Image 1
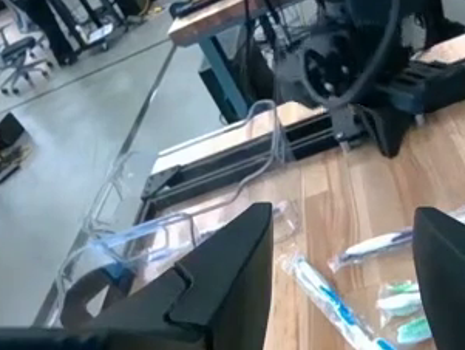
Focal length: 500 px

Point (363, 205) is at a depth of 0.58 m.
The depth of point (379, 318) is 0.45 m.
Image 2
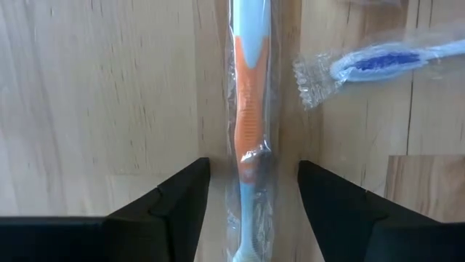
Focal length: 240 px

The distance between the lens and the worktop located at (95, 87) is 0.10 m.
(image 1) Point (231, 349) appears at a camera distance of 0.07 m.
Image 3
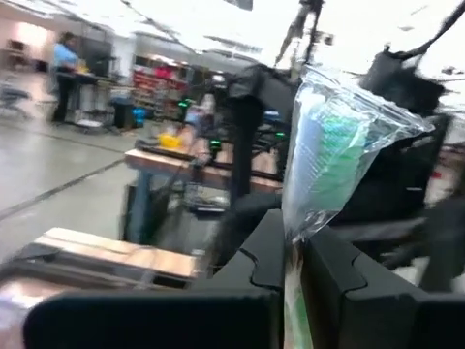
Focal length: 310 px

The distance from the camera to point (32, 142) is 4.45 m.
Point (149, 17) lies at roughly 5.32 m from the camera.
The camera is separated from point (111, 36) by 5.36 m.
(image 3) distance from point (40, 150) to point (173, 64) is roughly 2.53 m
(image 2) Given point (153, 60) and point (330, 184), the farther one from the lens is point (153, 60).
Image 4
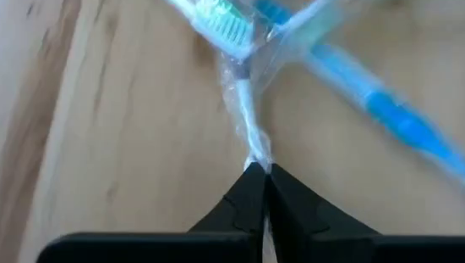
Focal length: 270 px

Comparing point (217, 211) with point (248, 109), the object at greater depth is point (248, 109).
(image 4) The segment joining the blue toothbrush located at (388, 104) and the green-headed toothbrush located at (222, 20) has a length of 0.09 m.
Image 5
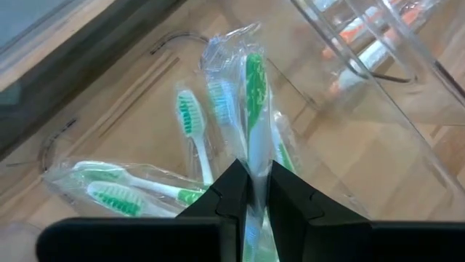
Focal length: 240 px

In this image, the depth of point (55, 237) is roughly 0.03 m.
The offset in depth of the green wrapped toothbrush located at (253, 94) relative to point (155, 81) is -0.06 m.
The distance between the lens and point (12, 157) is 0.14 m.
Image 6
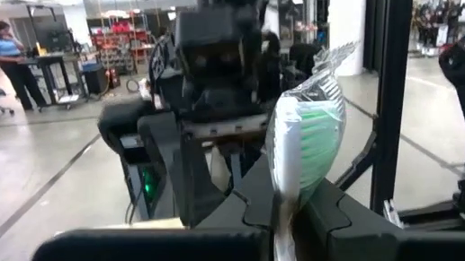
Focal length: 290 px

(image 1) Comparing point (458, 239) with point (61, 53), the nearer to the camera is point (458, 239).
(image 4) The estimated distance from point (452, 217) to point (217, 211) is 0.13 m.
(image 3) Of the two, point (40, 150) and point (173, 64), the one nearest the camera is point (40, 150).
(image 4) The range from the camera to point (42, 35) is 0.13 m.
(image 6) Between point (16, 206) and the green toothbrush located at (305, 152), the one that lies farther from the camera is point (16, 206).
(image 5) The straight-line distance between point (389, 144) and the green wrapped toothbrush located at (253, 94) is 0.16 m.
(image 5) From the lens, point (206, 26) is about 0.17 m away.
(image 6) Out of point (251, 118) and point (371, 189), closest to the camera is point (251, 118).
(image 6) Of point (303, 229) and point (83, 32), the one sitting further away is point (83, 32).
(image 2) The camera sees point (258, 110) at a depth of 0.10 m.
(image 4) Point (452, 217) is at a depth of 0.13 m.
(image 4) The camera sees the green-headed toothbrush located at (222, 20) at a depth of 0.12 m.
